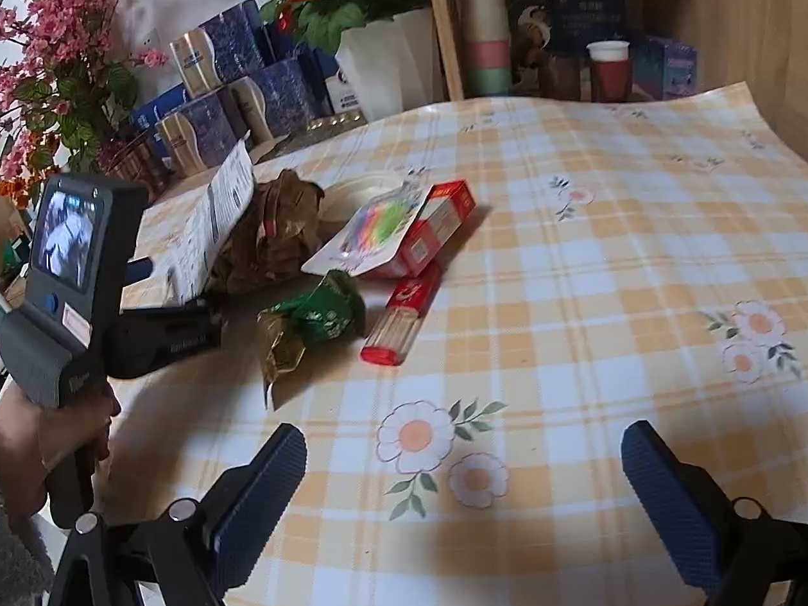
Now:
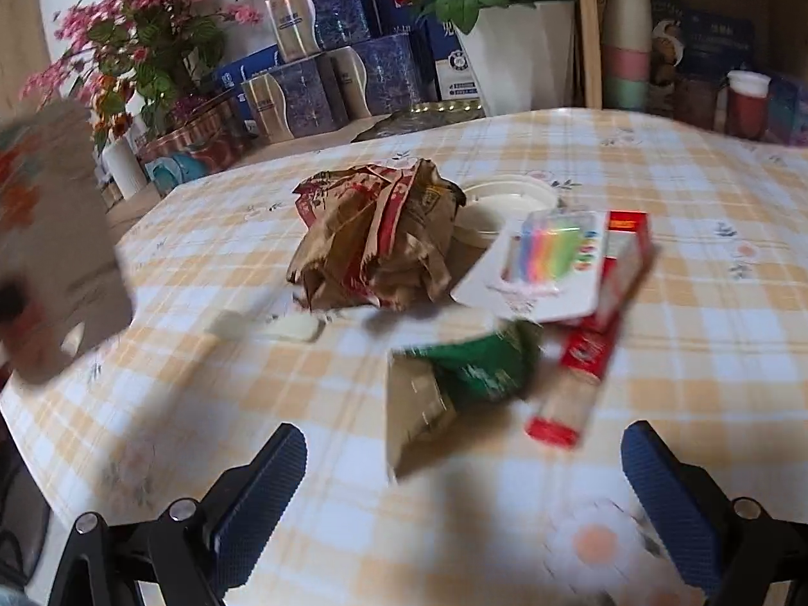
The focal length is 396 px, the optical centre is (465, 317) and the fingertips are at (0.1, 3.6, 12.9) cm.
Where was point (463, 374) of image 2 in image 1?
[307, 320]
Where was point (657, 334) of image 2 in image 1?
[476, 273]
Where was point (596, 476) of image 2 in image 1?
[415, 383]
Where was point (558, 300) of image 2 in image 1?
[376, 257]
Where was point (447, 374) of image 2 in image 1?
[300, 322]
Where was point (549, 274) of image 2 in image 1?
[373, 240]
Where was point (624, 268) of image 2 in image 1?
[438, 226]
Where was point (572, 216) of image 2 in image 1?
[403, 194]
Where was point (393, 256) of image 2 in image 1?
[278, 237]
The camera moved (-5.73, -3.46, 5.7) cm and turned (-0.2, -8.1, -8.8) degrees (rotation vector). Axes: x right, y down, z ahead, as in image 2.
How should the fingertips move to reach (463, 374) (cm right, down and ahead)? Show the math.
Match in image 1: (307, 320)
Lens distortion: too large to triangulate
Depth ≈ 16.0 cm
Right of the camera = (x - centre x) · depth / focal length = (463 - 465) · 16.0 / 396 = -0.1 cm
Down from the camera = (y - centre y) · depth / focal length = (374 - 317) · 16.0 / 396 = 2.3 cm
Offset = (right, down, depth) - fingertips = (-0.1, 2.3, 16.0) - (0.1, 3.6, 12.9) = (-0.2, -1.3, 3.1) cm
Would the fingertips close on that exact spot? no
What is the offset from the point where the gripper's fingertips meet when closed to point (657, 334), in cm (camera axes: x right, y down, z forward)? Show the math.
Match in image 1: (476, 273)
Lens distortion: too large to triangulate
Depth ≈ 19.9 cm
Right of the camera ≈ 10.5 cm
Down from the camera ≈ 0.9 cm
Offset = (right, down, depth) - fingertips = (10.5, 0.9, 19.9) - (0.1, 3.6, 12.9) = (10.4, -2.7, 7.0) cm
Would the fingertips close on that exact spot? no
